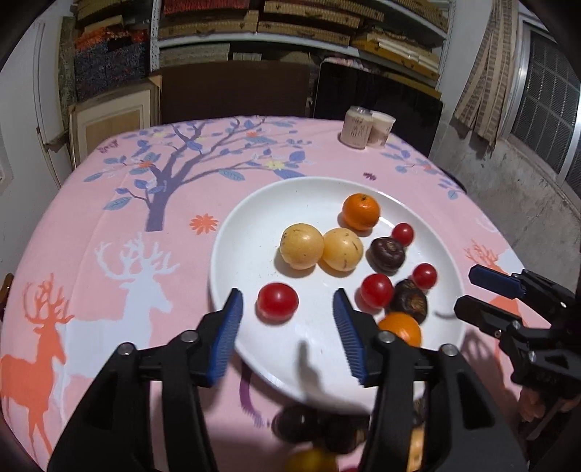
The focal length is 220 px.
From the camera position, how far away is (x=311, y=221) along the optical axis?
25.9 cm

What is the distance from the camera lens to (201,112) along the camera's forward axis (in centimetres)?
101.9

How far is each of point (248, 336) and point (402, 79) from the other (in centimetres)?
164.1

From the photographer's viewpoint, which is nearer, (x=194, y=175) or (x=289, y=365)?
(x=289, y=365)

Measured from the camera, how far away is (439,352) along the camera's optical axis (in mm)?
64

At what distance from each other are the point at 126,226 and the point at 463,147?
6.067 feet

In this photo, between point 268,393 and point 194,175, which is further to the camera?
point 194,175

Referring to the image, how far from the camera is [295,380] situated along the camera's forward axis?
0.411 feet

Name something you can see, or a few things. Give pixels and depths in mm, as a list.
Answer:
- white plate (251,254): 209 mm
- red tomato (278,302): 158 mm

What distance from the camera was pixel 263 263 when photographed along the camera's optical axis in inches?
8.20

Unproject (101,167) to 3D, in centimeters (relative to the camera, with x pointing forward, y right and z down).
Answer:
(30.2, -35.7, -13.7)

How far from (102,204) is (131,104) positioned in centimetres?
105.6

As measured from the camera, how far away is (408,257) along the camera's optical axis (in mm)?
241

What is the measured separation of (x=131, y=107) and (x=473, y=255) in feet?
4.809

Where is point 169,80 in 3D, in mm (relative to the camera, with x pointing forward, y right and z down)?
(844, -626, -845)

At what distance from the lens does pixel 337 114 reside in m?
1.127

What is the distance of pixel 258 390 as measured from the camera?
0.452 feet

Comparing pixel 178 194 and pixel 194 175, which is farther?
pixel 194 175
